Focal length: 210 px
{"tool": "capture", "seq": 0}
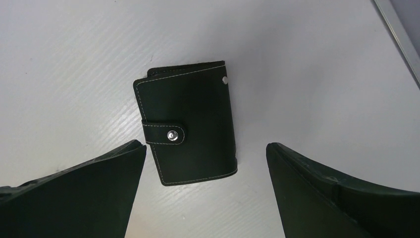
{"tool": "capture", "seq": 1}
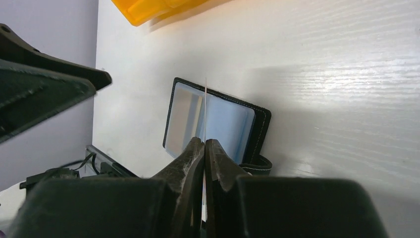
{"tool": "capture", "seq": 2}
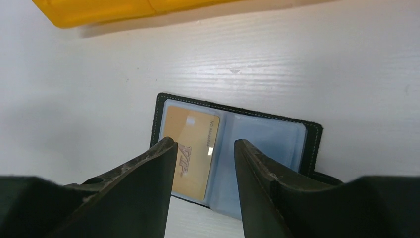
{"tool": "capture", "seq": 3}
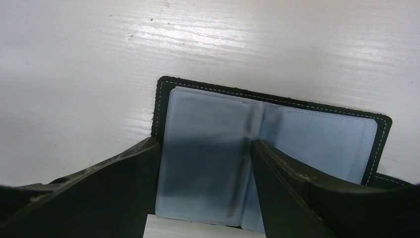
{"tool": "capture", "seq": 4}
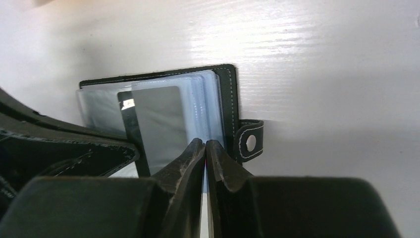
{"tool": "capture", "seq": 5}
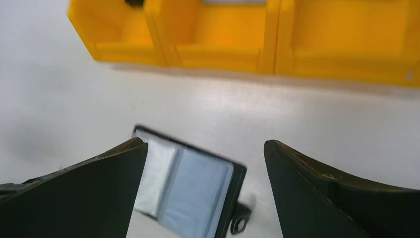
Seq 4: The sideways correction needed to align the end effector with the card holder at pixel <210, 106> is 0.004 metres right.
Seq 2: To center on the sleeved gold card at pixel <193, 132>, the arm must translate left.
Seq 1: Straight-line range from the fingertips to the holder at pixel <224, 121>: 0.073 metres.
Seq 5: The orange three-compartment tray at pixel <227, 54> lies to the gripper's right.
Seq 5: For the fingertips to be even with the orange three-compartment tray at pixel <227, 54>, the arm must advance 0.102 metres.
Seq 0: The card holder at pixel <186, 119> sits 0.050 metres from the gripper's fingertips.
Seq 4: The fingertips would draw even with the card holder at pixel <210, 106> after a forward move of 0.026 metres.
